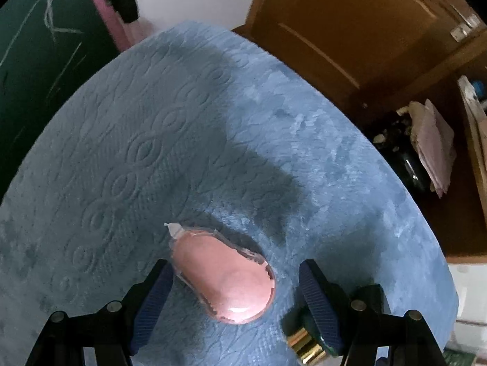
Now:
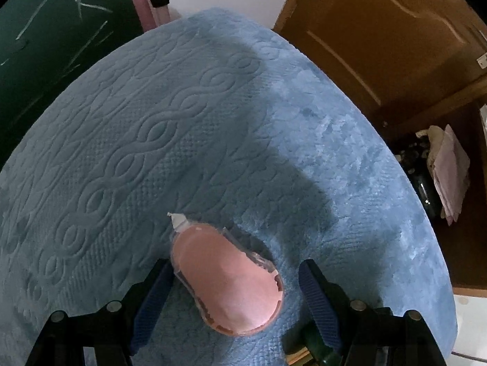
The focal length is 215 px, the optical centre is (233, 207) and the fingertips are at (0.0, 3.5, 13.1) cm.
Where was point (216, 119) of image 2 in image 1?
[196, 132]
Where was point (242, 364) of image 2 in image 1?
[248, 350]
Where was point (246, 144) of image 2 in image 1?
[226, 151]
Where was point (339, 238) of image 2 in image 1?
[322, 225]
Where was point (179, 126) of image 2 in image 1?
[163, 143]
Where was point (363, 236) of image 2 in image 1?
[346, 221]
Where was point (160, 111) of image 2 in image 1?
[145, 131]
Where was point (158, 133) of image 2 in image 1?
[146, 152]
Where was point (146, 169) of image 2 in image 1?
[139, 186]
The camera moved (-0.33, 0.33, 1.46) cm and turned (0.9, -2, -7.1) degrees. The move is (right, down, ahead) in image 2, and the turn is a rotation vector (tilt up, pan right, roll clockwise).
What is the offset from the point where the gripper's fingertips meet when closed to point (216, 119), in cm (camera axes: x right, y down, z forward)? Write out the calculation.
Same point in image 1: (196, 132)
Lens distortion: small
Without the rotation = (196, 132) rotated by (-0.9, 2, 7.1) degrees = (213, 133)
Shift in y = 133 - 119 = 14 px
Pixels from centre = 133 - 207 = -74 px
Depth = (focal length * move down - pixels from centre * move ahead) / shift = (215 * 0.33 - (-74) * 1.46) / 14 = (70.95 - (-108.04)) / 14 = 178.99 / 14 = 12.8 cm
Right of the camera: about -1.1 cm
Down from the camera: about -5.6 cm
From the fingertips = (right, down, depth) - fingertips = (-1.1, -5.6, 12.8) - (0.0, 3.5, 13.1) = (-1.1, -9.1, -0.3) cm
Would the fingertips close on that exact spot? no
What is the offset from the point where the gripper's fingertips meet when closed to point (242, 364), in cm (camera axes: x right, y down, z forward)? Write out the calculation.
Same point in image 1: (248, 350)
Lens distortion: too large to triangulate
Depth: about 11.1 cm
Right of the camera: about 0.5 cm
Down from the camera: about 10.1 cm
From the fingertips = (right, down, depth) - fingertips = (0.5, 10.1, 11.1) - (0.0, 3.5, 13.1) = (0.5, 6.6, -2.0) cm
Would the fingertips close on that exact spot? no
